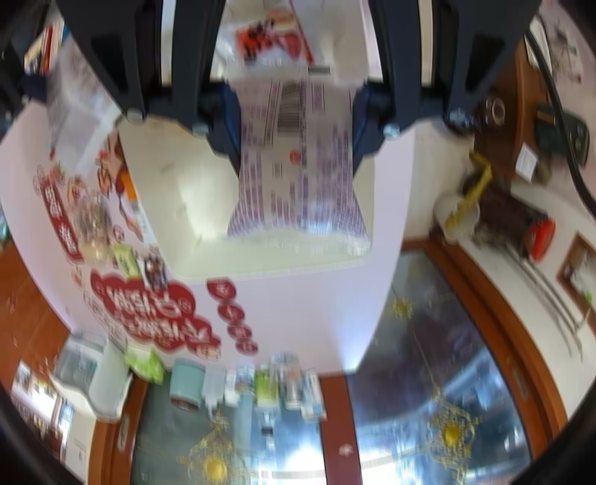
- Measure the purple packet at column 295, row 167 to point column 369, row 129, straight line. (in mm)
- approximately 34 millimetres
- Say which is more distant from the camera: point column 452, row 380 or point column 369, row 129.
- point column 452, row 380
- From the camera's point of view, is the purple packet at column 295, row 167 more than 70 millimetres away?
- yes
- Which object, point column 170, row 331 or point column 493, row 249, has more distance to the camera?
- point column 493, row 249
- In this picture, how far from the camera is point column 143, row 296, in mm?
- approximately 392 millimetres
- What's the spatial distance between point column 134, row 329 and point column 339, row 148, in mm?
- approximately 666 millimetres
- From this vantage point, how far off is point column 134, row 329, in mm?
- approximately 462 millimetres
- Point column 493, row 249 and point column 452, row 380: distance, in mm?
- approximately 815 millimetres
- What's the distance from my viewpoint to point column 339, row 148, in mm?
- approximately 91 millimetres
